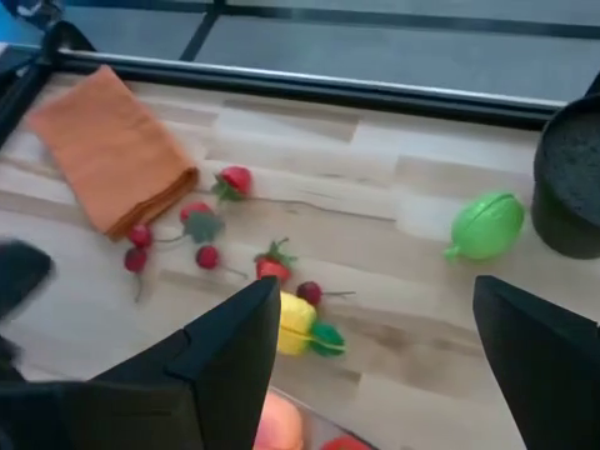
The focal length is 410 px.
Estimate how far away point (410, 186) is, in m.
0.412
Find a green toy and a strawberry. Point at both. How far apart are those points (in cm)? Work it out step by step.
Green toy: at (485, 229), depth ≈ 33.6 cm
Strawberry: at (274, 263), depth ≈ 37.1 cm
Difference in the image plane ≈ 18.4 cm
Depth difference = 37.1 - 33.6 = 3.5 cm
Total distance = √(difference in the image plane² + depth difference²) = √(18.4² + 3.5²) = 18.7 cm
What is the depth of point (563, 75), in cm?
152.9
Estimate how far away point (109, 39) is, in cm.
198.6
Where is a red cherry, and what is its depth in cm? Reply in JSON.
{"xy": [208, 258], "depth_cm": 39.3}
